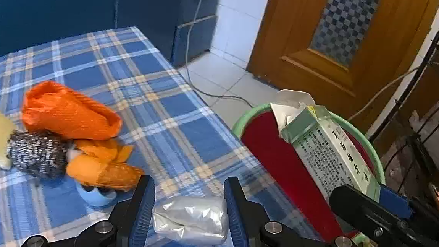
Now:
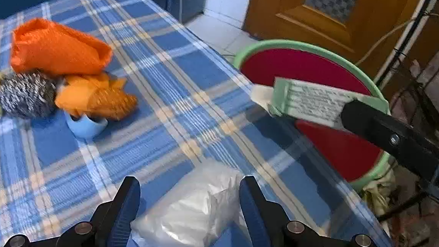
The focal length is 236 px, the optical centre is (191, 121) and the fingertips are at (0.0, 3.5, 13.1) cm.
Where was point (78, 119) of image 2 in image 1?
[88, 189]
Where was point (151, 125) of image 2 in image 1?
[156, 198]
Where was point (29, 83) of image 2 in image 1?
[41, 147]
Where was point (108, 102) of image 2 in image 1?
[118, 179]
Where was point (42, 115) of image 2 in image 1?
[53, 177]
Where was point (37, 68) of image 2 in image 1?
[48, 130]
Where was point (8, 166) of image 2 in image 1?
[18, 219]
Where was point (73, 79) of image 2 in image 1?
[82, 144]
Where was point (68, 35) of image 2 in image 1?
[79, 103]
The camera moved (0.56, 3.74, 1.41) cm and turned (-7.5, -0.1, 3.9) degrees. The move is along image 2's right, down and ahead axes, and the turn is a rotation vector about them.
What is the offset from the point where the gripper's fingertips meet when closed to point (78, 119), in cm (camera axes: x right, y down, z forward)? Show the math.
Match in image 1: (88, 189)
Lens distortion: too large to triangulate
Estimated depth ≈ 15.9 cm
Right of the camera ≈ -8.3 cm
Down from the camera ≈ -0.1 cm
Offset = (right, down, depth) - fingertips = (-8.3, -0.1, 15.9) - (0.0, 3.5, 13.1) = (-8.3, -3.6, 2.8) cm
Would the fingertips close on that exact spot? no
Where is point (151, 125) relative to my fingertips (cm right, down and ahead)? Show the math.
Match in image 1: (156, 198)
Lens distortion: too large to triangulate
Estimated depth ≈ 18.4 cm
Right of the camera = (x - centre x) × depth / focal length = (151 - 191) × 18.4 / 236 = -3.1 cm
Down from the camera = (y - centre y) × depth / focal length = (125 - 121) × 18.4 / 236 = 0.3 cm
Offset = (right, down, depth) - fingertips = (-3.1, 0.3, 18.4) - (0.0, 3.5, 13.1) = (-3.1, -3.2, 5.3) cm
Would the fingertips close on that exact spot? no
